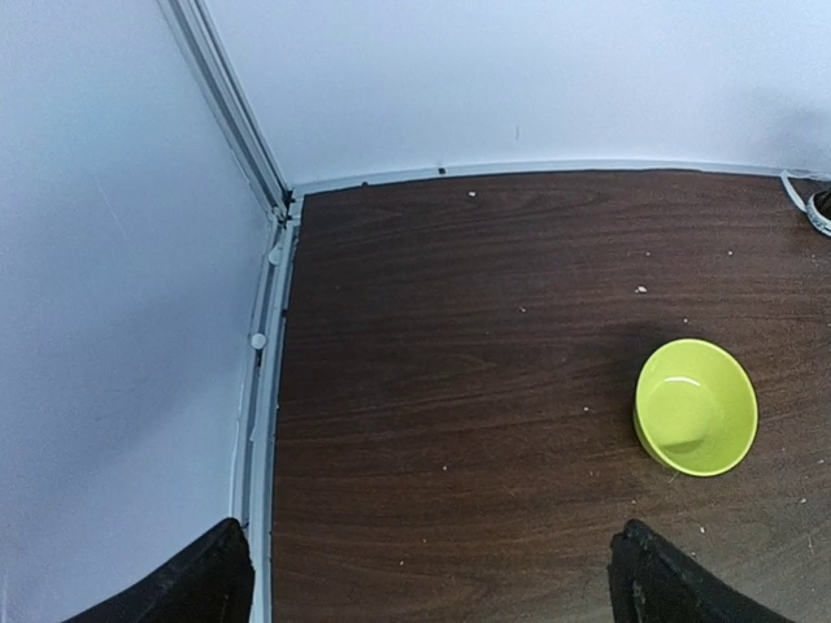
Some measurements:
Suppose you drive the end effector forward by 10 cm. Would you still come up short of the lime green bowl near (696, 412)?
Yep.

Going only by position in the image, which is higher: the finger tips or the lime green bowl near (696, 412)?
The lime green bowl near (696, 412).

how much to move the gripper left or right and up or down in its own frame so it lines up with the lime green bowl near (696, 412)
23.1 cm right, 11.7 cm down.

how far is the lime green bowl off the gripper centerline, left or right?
23.1 cm right.

